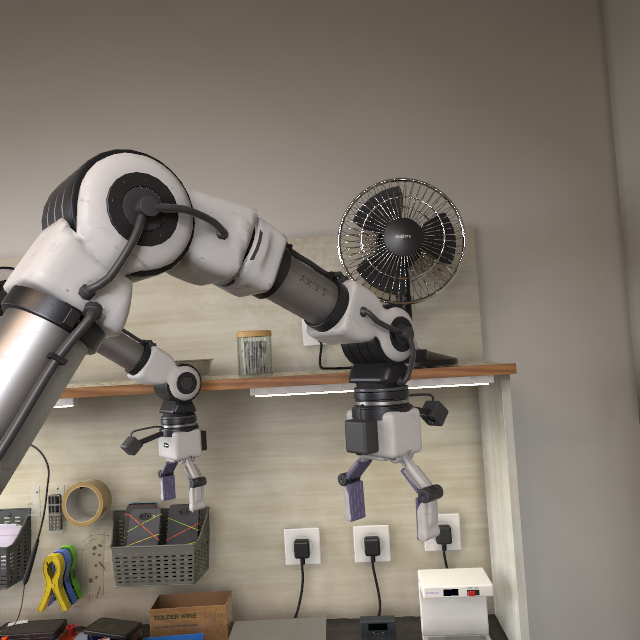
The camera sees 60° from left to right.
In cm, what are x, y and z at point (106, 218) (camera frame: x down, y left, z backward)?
(-7.2, 15.1, -38.7)

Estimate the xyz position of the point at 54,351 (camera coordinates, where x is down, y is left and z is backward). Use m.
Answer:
(0.021, 0.180, -0.372)

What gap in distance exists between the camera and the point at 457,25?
1354mm

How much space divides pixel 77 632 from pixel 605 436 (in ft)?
4.303

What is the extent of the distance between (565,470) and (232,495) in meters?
0.785

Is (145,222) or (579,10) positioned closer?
(145,222)

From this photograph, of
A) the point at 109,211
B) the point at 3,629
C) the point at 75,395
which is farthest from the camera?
the point at 3,629

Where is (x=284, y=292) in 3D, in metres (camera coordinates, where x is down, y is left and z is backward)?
(-0.026, 0.034, -0.526)

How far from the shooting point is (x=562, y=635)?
1266mm

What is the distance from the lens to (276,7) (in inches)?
54.48

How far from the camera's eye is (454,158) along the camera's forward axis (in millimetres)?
1337

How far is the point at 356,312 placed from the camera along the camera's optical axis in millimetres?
568

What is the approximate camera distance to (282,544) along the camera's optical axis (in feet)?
4.247

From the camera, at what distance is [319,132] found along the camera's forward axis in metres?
1.361

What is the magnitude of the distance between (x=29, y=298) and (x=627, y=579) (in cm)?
141.0

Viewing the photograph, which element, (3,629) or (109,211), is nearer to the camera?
(109,211)

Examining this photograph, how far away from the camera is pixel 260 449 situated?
1.309m

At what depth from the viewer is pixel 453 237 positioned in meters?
1.145

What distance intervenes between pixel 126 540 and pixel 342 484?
0.846 m

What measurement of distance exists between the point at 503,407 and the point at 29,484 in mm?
1123

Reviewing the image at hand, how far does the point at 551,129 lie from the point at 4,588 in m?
1.663

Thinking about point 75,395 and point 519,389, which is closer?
point 75,395

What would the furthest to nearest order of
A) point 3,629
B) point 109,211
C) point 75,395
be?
point 3,629
point 75,395
point 109,211
